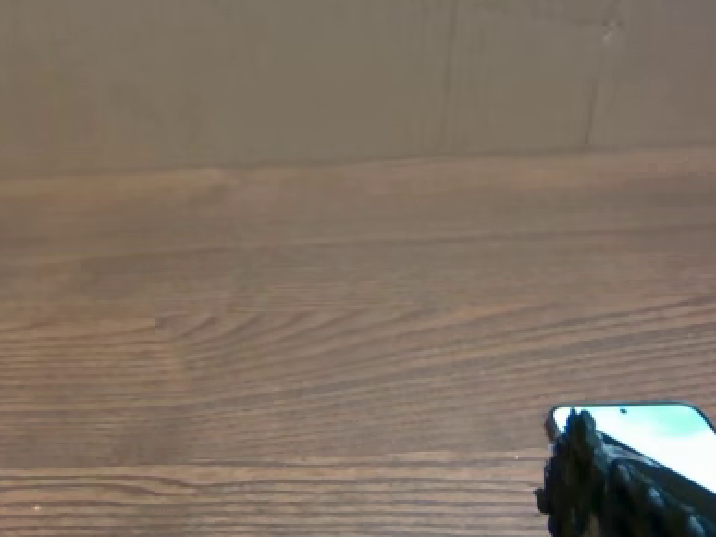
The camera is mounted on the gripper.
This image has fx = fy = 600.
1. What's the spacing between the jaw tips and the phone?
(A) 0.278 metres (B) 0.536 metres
A
